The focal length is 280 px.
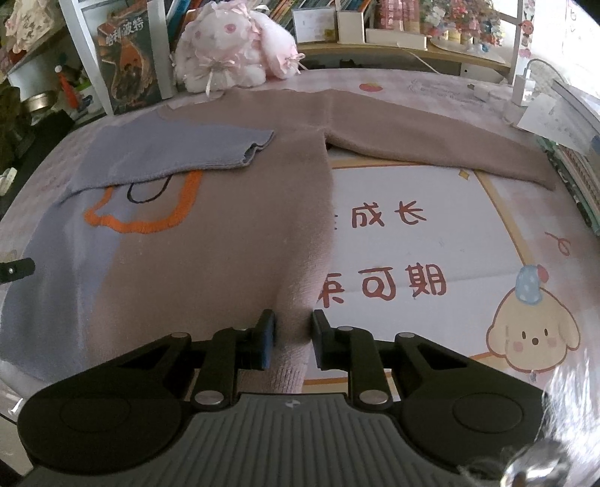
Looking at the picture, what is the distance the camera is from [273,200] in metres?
0.227

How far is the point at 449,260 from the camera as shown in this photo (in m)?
0.184

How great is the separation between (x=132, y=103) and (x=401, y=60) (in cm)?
58.1

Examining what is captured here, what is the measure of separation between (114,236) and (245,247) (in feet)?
0.462

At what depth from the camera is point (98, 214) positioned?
256mm

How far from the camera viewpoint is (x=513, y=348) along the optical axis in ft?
0.447

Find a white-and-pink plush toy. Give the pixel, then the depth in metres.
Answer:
[233, 49], 0.364 metres

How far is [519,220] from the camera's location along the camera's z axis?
7.67 inches

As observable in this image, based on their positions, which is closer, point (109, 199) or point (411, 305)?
point (411, 305)

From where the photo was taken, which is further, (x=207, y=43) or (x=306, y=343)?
(x=207, y=43)

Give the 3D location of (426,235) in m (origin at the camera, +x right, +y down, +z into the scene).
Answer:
(0.106, -0.011, 0.201)

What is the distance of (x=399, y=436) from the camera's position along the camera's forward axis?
0.042 metres

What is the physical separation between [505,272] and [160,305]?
254 millimetres

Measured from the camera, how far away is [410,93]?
1.162 ft

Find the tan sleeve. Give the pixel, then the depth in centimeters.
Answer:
(431, 139), 26.6 centimeters

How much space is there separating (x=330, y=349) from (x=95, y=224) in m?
0.277

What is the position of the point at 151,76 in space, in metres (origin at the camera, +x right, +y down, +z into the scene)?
(-0.263, -0.330, 0.411)

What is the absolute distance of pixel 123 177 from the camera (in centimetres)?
28.5

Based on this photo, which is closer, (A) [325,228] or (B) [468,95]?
(A) [325,228]

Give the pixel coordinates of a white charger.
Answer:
[523,88]
